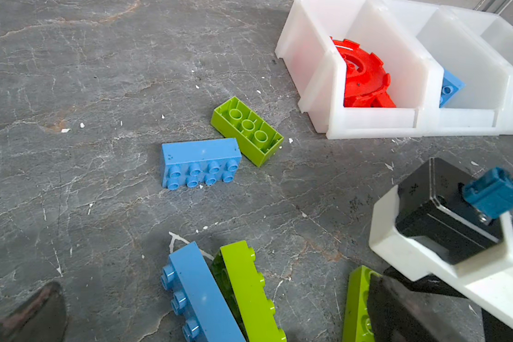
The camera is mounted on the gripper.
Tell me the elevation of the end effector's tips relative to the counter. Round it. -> about 13 cm
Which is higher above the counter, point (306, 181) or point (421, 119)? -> point (421, 119)
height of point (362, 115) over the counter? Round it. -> about 4 cm
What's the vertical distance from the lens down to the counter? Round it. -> about 23 cm
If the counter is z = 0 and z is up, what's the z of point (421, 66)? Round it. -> about 7 cm
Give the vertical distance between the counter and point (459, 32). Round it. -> about 7 cm
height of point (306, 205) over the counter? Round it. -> about 0 cm
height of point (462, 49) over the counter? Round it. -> about 6 cm
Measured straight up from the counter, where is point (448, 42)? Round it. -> about 6 cm
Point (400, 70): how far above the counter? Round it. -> about 6 cm
